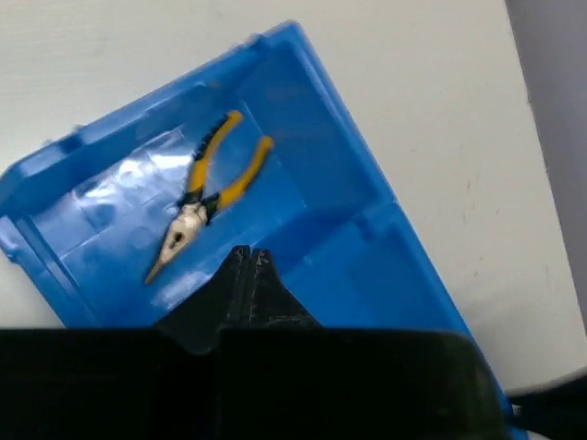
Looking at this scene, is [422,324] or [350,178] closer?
[350,178]

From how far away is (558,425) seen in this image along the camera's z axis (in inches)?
13.11

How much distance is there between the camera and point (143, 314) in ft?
1.137

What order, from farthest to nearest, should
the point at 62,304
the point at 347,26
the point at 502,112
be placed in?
1. the point at 502,112
2. the point at 347,26
3. the point at 62,304

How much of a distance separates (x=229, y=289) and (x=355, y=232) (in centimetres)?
23.9

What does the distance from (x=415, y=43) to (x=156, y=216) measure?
382mm

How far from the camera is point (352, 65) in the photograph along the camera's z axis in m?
0.476

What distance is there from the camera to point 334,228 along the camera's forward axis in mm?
340

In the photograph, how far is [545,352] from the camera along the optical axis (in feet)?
1.937

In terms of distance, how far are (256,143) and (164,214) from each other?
111 millimetres

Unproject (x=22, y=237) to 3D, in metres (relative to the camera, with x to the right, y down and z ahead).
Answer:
(-0.181, 0.012, 0.272)

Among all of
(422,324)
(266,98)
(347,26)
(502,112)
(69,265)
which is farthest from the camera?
(502,112)

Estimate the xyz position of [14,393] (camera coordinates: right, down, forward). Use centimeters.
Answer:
(-2.1, 1.3, 3.0)

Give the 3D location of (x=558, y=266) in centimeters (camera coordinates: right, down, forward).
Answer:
(37.1, 6.5, 62.0)

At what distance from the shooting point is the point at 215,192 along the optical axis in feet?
1.258

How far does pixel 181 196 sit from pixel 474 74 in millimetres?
432

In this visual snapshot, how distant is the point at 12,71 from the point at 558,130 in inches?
27.61

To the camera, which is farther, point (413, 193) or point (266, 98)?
point (413, 193)

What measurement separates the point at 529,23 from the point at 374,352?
775 millimetres

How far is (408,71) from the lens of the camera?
1.701ft

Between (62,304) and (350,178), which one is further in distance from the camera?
(350,178)

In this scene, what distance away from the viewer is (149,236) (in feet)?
1.164

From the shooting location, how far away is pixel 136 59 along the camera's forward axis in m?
0.361
